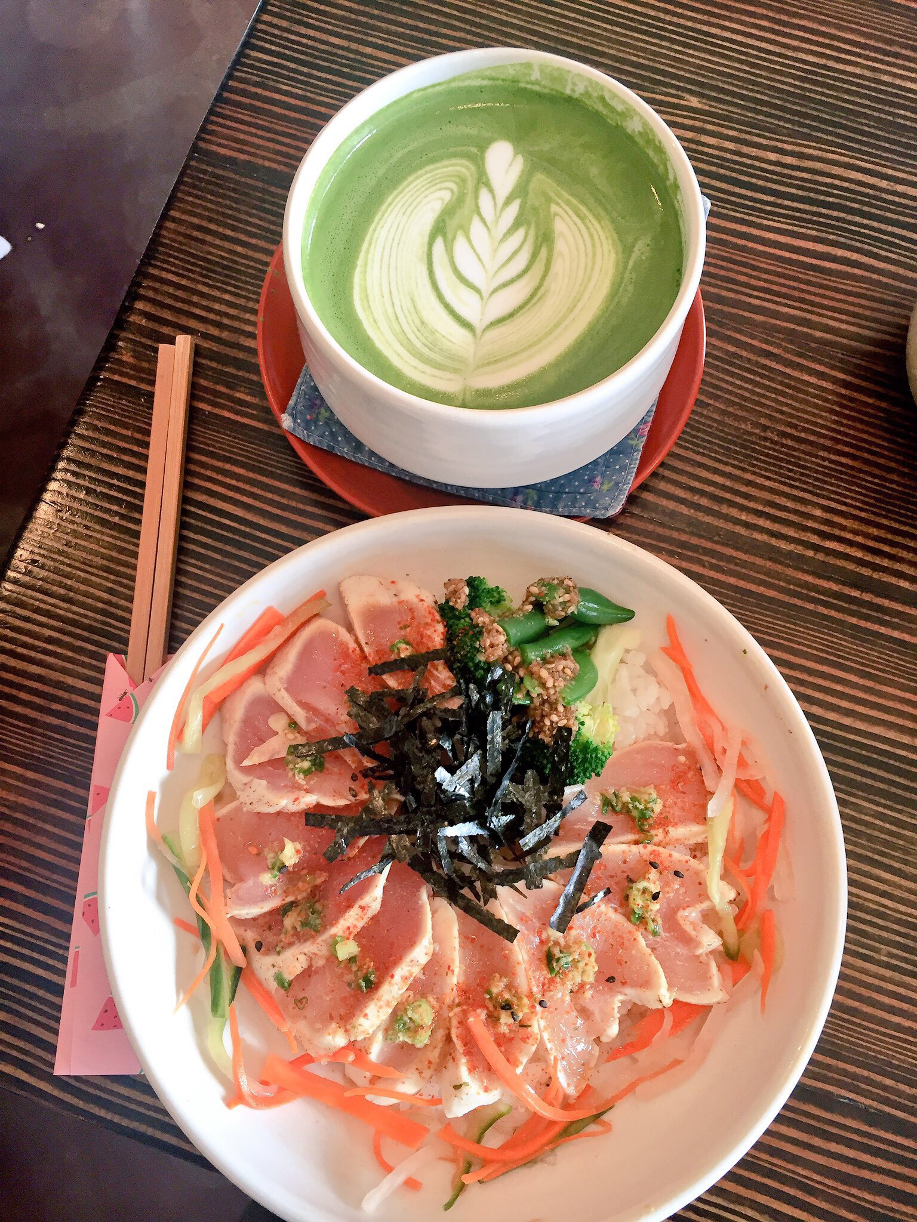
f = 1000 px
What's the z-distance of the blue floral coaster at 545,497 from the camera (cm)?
Somewhere near 29.5 centimetres.
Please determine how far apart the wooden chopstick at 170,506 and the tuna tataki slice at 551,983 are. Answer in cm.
My estimate is 18.9 centimetres.
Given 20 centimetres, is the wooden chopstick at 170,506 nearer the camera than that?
no
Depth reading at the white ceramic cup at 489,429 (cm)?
Maybe 23.7 centimetres.
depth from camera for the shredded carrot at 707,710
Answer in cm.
Maybe 29.9 centimetres.
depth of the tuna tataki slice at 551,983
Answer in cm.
It's roughly 28.6 centimetres from the lens.
